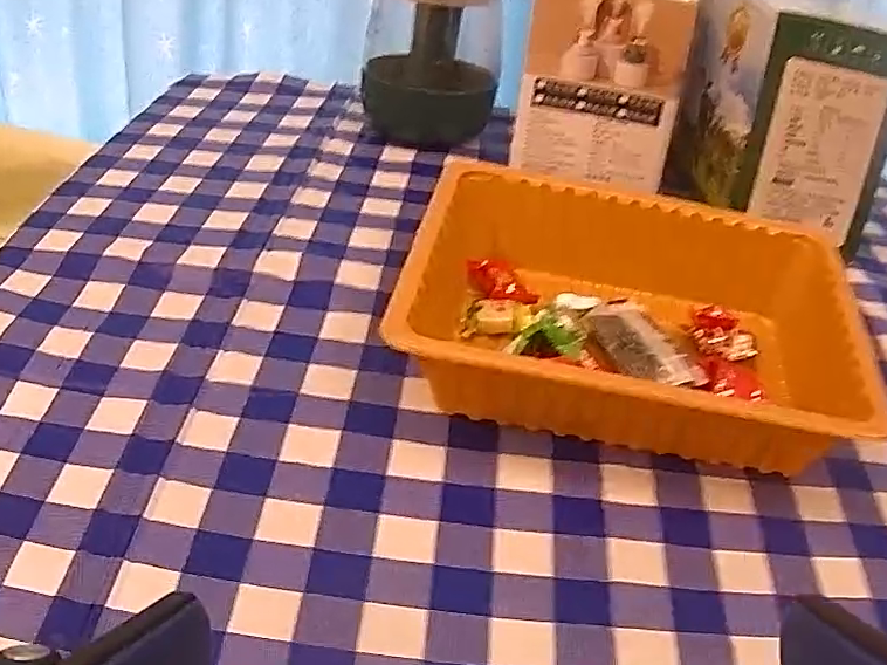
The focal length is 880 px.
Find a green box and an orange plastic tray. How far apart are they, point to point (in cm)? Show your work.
Green box: pixel (797, 88), depth ≈ 60.5 cm
Orange plastic tray: pixel (569, 237), depth ≈ 58.9 cm
Offset across the image ≈ 21.6 cm
Depth offset = 60.5 - 58.9 = 1.6 cm
Distance = sqrt(offset across the image^2 + depth offset^2) = sqrt(21.6^2 + 1.6^2) = 21.7 cm
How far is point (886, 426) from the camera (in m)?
0.43
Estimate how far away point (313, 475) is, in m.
0.43
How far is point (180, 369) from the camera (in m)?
0.48
